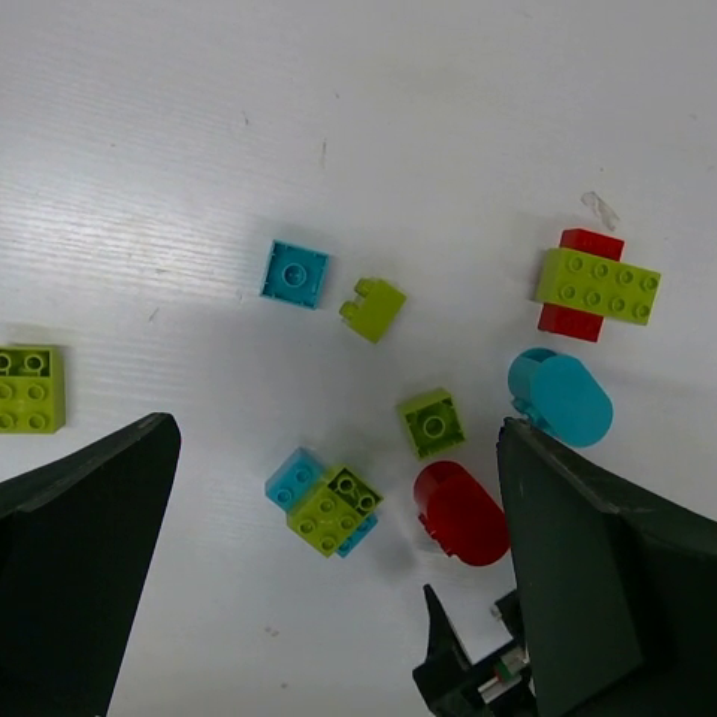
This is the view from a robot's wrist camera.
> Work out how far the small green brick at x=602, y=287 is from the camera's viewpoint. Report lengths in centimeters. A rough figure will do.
Around 33 centimeters
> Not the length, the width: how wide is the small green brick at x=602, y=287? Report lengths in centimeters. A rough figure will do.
Around 3 centimeters
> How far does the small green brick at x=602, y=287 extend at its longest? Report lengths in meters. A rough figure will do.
Around 0.07 meters
